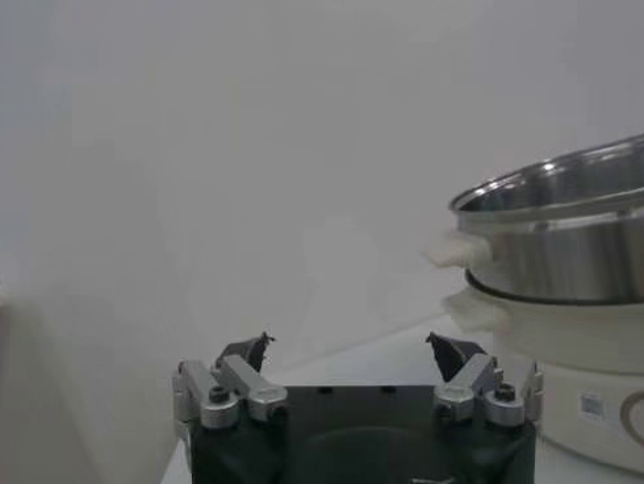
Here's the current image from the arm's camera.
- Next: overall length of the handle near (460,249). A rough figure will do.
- 2 inches
